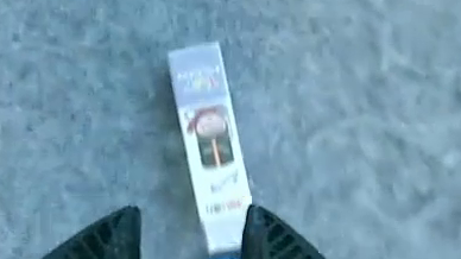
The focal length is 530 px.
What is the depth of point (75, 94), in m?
0.177
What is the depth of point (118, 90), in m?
0.176
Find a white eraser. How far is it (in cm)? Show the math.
Location: (196, 67)
Opposite edges: (193, 47), (233, 251)
Span in pixels = √((233 − 193)² + (251 − 47)²) = 208 px
True span ≈ 6.2 cm
Distance from the camera = focal length × true span ÷ span in pixels = 530 × 6.2 ÷ 208 = 15.8 cm
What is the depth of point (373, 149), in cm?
17.3
